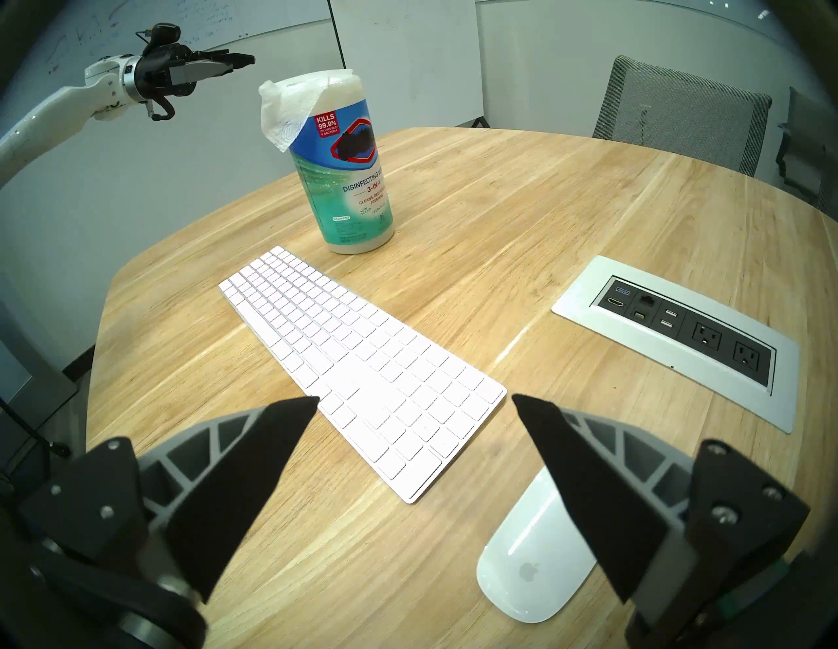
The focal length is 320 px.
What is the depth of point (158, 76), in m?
0.335
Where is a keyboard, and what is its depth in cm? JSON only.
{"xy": [403, 399], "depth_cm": 26.4}
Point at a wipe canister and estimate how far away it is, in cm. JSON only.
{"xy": [315, 113], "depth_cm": 32.0}
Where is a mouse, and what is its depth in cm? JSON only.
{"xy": [537, 559], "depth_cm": 16.2}
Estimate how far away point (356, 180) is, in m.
0.383
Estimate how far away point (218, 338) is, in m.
0.368
